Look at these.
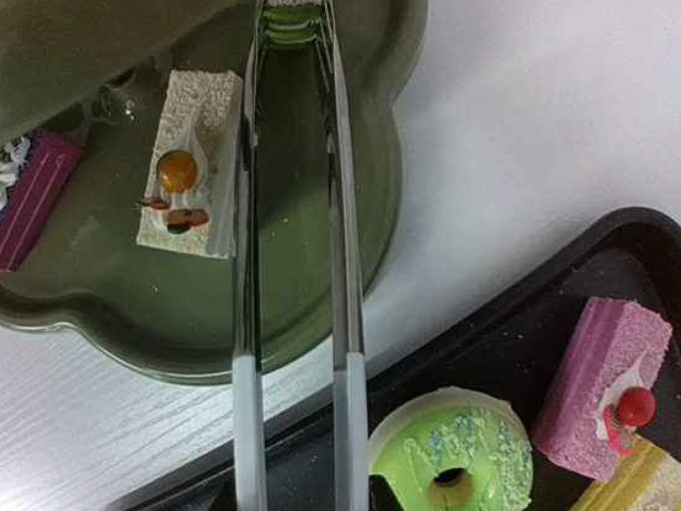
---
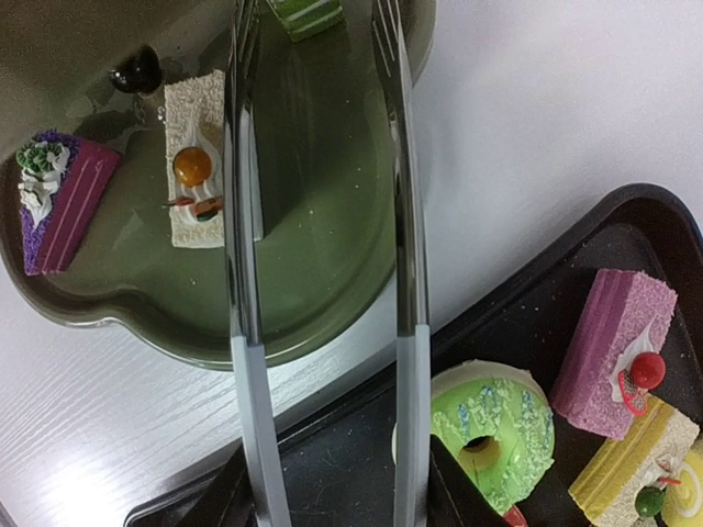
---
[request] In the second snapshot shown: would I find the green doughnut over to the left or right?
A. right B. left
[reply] A
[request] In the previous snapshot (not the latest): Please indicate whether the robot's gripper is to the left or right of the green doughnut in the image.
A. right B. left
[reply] B
